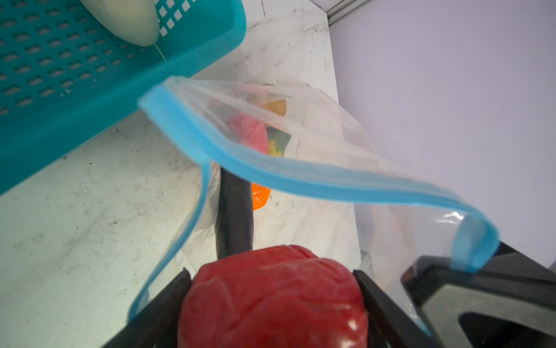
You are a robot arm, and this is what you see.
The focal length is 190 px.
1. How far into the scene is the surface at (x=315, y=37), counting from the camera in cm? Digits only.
49.4
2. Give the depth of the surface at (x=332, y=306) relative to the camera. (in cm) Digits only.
7.2
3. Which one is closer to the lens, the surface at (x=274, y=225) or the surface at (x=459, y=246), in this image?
surface at (x=459, y=246)
